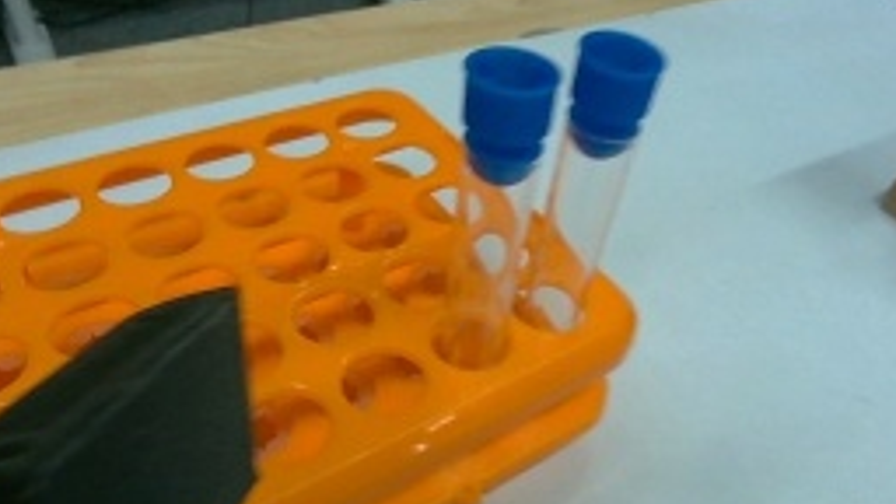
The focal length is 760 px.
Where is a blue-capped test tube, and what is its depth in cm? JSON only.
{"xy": [617, 68], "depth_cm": 13.6}
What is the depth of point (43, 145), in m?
0.280
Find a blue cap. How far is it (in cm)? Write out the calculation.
Location: (509, 75)
Edges: (504, 184), (514, 51)
Apparent size = sqrt((514 - 504)**2 + (184 - 51)**2) = 133 px
Real size ~ 2.2 cm
Depth = focal length * real size / apparent size = 760 * 2.2 / 133 = 12.6 cm
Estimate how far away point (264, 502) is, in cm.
14.0
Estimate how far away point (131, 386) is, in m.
0.066
